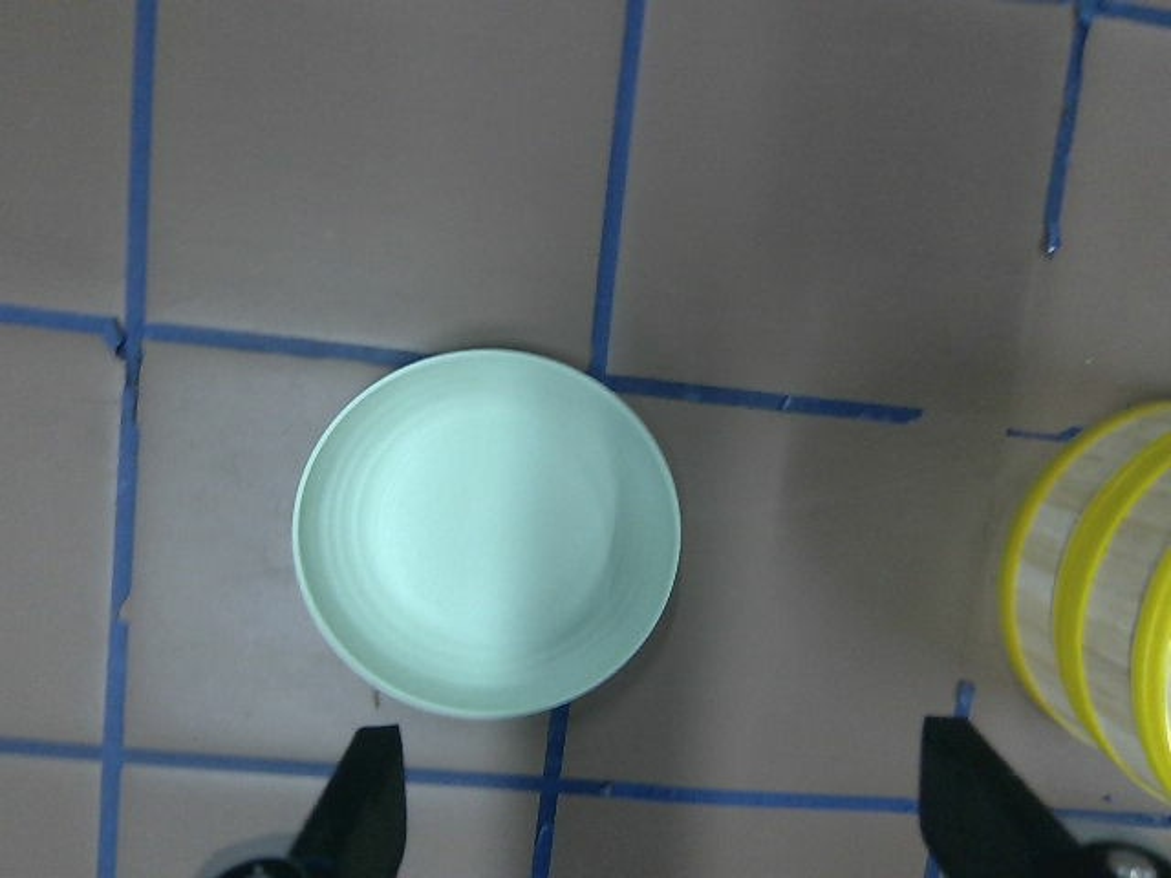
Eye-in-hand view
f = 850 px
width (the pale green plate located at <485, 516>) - 21.0cm
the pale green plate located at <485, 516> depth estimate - 47.7cm
